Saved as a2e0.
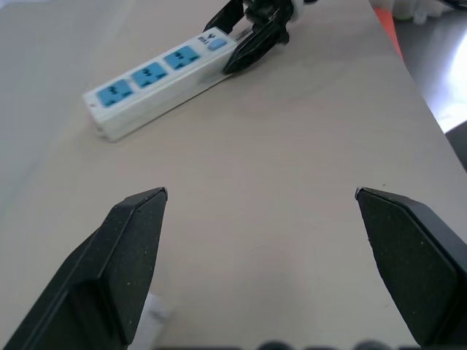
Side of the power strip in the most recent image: left.
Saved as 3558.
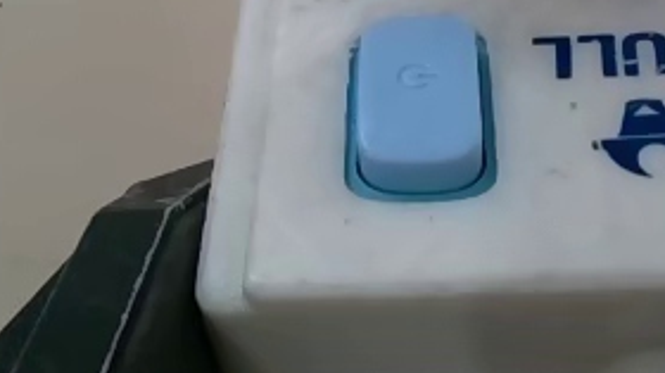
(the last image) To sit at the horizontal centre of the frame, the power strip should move left.
